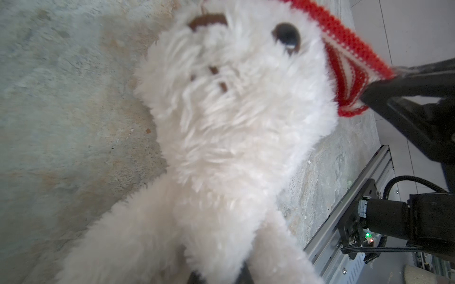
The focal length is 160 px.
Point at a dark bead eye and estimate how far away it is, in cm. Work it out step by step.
Pixel: (285, 33)
Opposite edges: (277, 24), (299, 48)
Apparent size = √((299 - 277)² + (48 - 24)²) = 33 px
Real size ≈ 1.3 cm
Distance from the camera = focal length × real size / apparent size = 160 × 1.3 / 33 = 6.3 cm
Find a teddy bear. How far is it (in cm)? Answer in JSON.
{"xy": [236, 91], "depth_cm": 5.7}
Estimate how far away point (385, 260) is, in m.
0.40
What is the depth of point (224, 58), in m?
0.06
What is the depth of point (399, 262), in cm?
45.7
